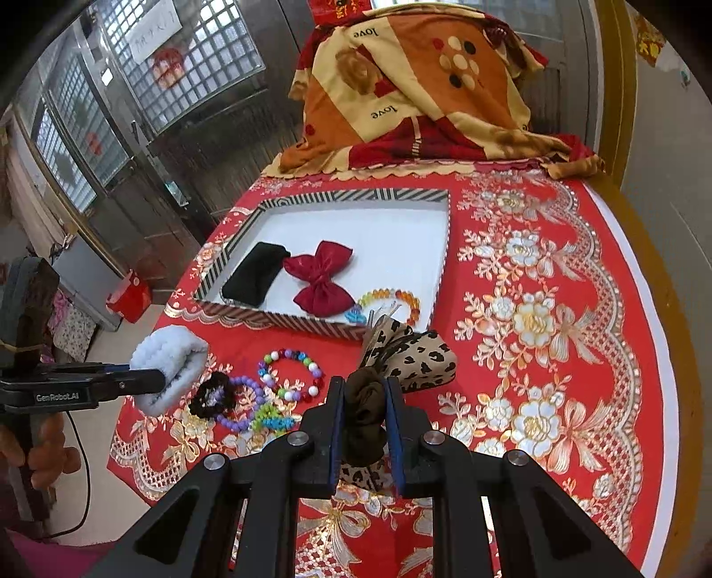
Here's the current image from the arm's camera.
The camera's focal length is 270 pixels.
By my estimate, the spot at pixel (x=381, y=404) is 12 centimeters from the camera.
In the real scene, the spot at pixel (x=518, y=407) and the leopard-print bow scrunchie at (x=414, y=356) are separated by 13 centimeters, point to point.
The direct distance between the spot at pixel (x=377, y=449) and the spot at pixel (x=437, y=445) works out to 5 centimeters.
The scene depth at the leopard-print bow scrunchie at (x=414, y=356) is 16 centimeters.
The spot at pixel (x=377, y=449) appears at a camera distance of 11 centimeters.
